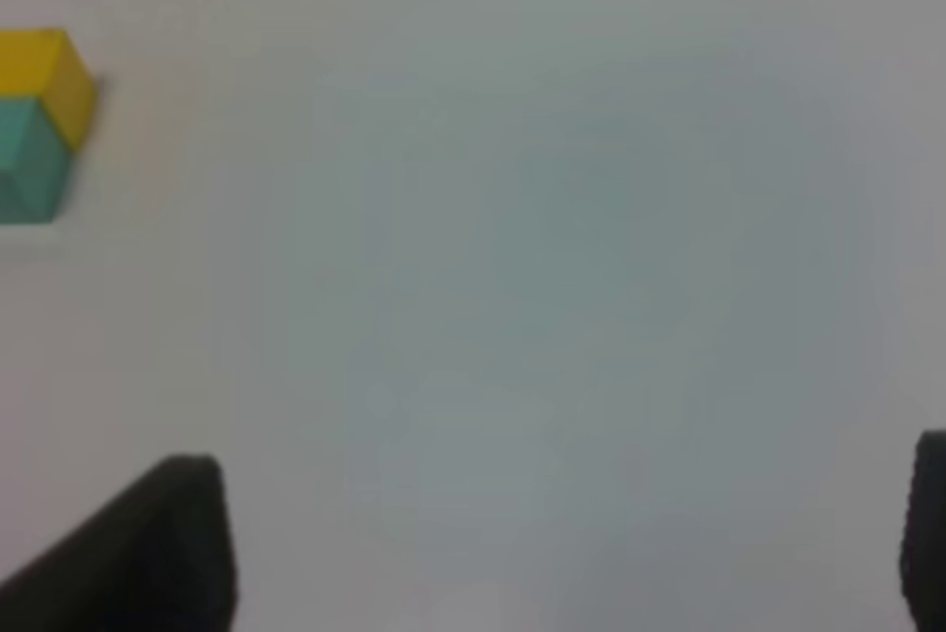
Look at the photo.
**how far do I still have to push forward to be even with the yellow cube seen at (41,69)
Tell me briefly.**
About 336 mm along the axis.

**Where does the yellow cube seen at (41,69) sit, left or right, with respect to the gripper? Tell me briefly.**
Left, that's it.

